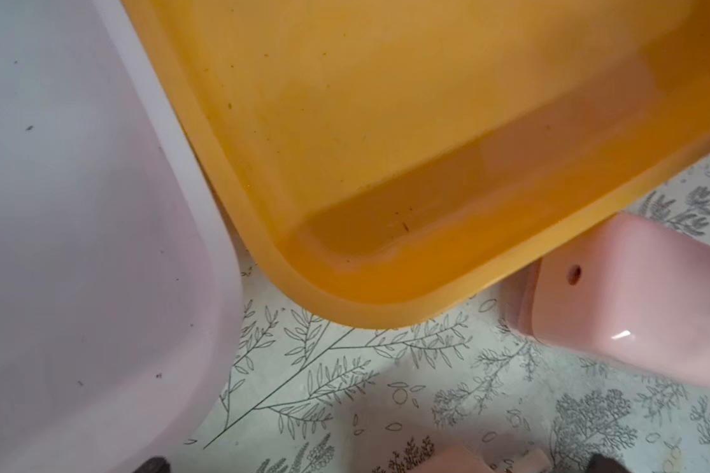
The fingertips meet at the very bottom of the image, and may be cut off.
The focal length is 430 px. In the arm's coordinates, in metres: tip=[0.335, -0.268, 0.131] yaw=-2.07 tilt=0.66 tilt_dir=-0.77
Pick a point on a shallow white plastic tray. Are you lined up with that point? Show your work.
Shallow white plastic tray: pixel (17, 281)
Going straight down, the gripper lands at: (337, 381)
Offset right in the image: about -0.138 m
Offset up in the image: about 0.044 m
Image right, in the arm's axes = (cos(yaw), sin(yaw)) = (cos(-2.07), sin(-2.07)) = (-0.479, -0.878)
Image up, in the arm's axes = (-sin(yaw), cos(yaw)) = (0.878, -0.479)
Move = offset right * image right + offset up * image up = -0.138 * (-0.479, -0.878) + 0.044 * (0.878, -0.479) = (0.105, 0.100) m
New position = tip + move = (0.335, -0.268) + (0.105, 0.100) = (0.440, -0.168) m
Distance to move = sqrt(0.105^2 + 0.100^2) = 0.145 m
Lined up (within 0.02 m)? 0.145 >= 0.02, so no
